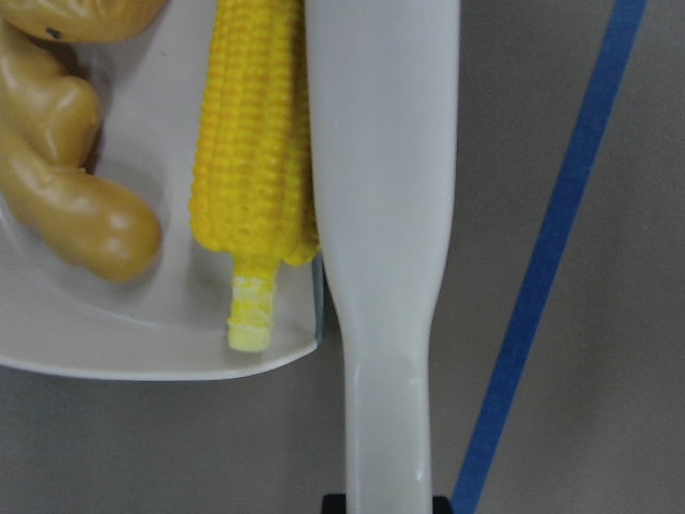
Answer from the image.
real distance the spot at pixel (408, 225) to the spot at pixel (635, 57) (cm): 11.7
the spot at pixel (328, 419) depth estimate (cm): 20.6
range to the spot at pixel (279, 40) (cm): 14.9
